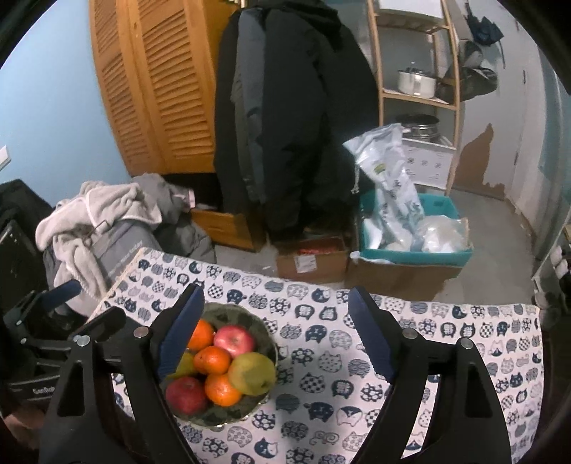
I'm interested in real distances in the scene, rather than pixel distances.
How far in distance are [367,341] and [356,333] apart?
0.310 metres

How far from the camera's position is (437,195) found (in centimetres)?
62.0

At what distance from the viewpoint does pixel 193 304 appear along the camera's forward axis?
0.100m

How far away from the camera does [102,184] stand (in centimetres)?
61.5

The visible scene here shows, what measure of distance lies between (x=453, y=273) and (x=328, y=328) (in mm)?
460

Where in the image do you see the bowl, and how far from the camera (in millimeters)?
(261, 328), 373 millimeters

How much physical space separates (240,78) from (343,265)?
28.05 inches

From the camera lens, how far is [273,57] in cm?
44.2

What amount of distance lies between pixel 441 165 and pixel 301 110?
0.521 meters

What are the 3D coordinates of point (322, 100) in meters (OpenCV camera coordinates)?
(0.121, -0.341, 0.495)

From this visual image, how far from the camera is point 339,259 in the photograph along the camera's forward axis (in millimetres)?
785

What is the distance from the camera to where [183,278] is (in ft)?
1.661

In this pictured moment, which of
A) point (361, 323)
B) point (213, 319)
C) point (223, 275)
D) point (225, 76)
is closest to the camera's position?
point (361, 323)

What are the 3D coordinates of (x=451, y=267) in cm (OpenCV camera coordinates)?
(50.1, 10.5, 47.5)

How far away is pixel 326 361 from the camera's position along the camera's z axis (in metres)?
0.309

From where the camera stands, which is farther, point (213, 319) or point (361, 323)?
point (213, 319)

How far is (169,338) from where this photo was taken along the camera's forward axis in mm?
74

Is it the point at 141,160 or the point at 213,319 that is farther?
the point at 141,160
